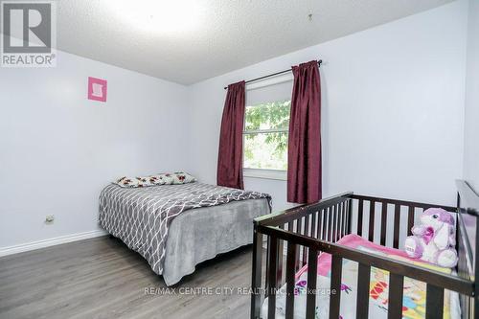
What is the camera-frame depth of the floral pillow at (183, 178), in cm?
358.2
